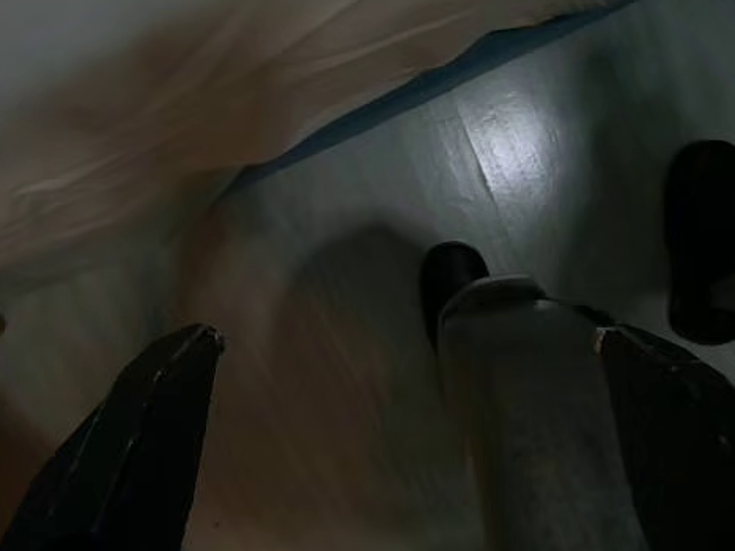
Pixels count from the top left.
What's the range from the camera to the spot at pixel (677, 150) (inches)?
Around 24.1 inches.
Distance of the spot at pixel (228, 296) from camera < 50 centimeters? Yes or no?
no
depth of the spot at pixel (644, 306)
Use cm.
64.3 centimeters from the camera.
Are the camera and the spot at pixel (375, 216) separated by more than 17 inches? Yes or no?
yes
